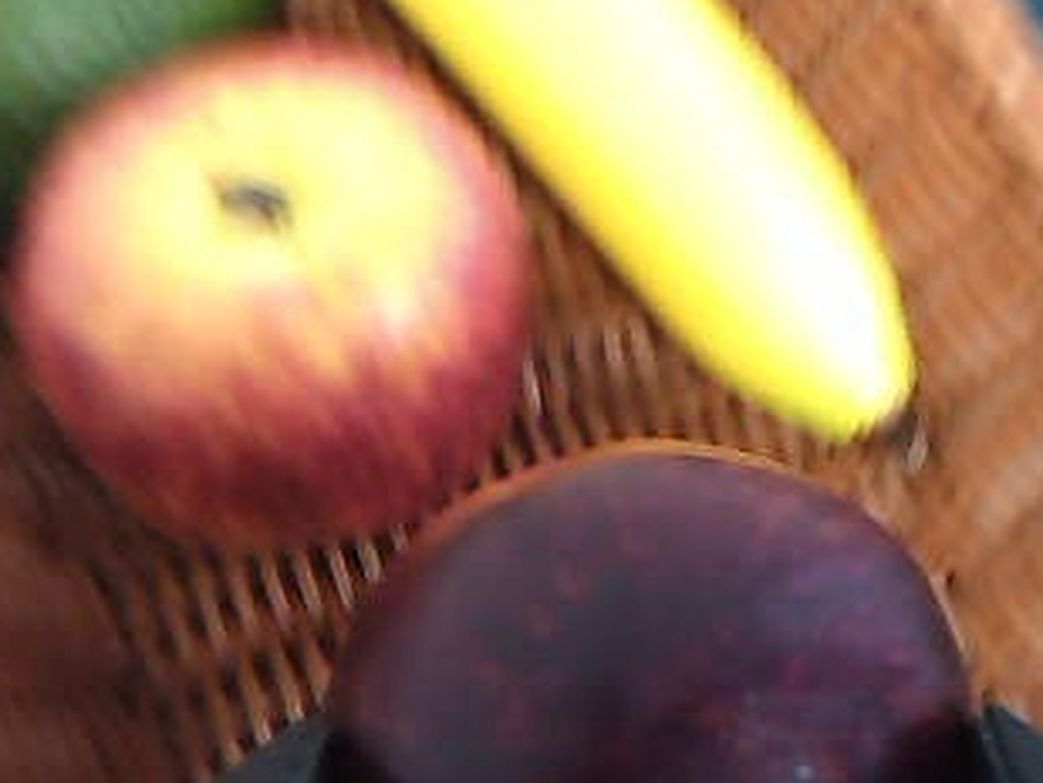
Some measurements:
Jaw opening for the red-yellow apple at <275, 288>?
A. 4.0 centimetres B. 2.4 centimetres C. 6.7 centimetres
C
the depth at the red-yellow apple at <275, 288>?
A. 57.1 centimetres B. 39.7 centimetres C. 19.1 centimetres D. 27.5 centimetres
C
